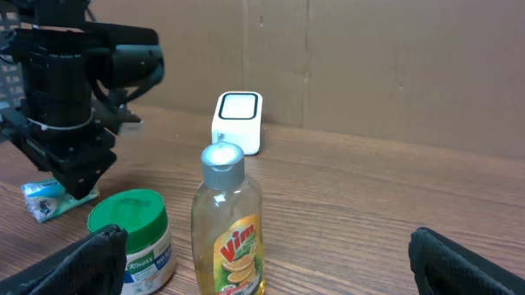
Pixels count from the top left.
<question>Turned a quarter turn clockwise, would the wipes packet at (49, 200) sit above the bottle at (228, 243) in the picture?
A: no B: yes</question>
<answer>B: yes</answer>
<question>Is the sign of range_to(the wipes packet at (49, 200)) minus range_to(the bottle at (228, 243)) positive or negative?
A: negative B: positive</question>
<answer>B: positive</answer>
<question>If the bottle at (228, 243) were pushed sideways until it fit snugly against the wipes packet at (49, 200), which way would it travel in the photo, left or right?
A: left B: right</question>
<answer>A: left</answer>
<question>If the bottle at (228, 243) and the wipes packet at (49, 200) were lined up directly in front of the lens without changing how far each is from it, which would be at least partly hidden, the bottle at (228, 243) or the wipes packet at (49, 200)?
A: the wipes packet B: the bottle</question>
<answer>A: the wipes packet</answer>
